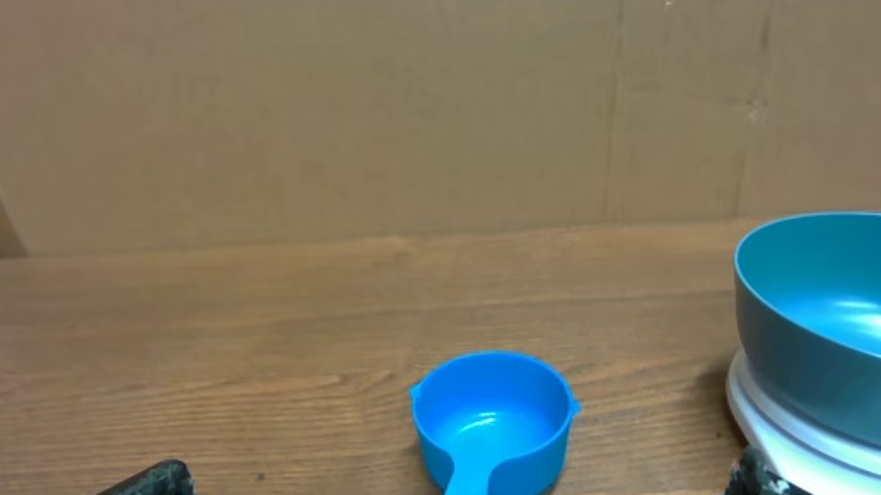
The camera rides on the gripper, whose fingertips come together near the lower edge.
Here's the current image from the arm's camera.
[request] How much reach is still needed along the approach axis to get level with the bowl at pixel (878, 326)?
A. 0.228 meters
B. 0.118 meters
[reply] A. 0.228 meters
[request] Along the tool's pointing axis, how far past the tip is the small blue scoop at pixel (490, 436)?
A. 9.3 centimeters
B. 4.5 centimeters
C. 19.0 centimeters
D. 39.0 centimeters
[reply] C. 19.0 centimeters
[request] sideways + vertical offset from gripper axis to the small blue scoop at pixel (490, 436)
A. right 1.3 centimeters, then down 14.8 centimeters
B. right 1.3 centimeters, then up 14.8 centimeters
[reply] A. right 1.3 centimeters, then down 14.8 centimeters
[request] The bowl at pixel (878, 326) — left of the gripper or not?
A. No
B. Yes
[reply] A. No
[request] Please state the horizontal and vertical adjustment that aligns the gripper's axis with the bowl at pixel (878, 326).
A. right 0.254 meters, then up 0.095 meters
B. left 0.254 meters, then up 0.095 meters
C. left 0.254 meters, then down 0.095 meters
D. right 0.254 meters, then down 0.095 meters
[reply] D. right 0.254 meters, then down 0.095 meters
